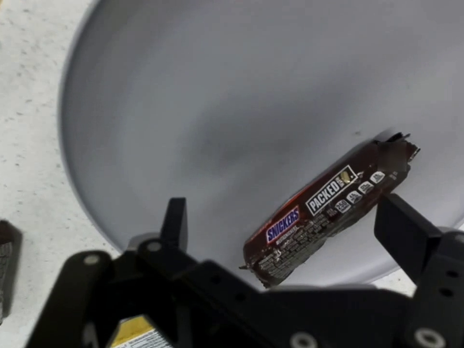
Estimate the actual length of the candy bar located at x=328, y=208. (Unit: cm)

Approximately 12.9 cm.

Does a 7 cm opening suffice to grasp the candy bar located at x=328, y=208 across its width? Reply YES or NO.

YES.

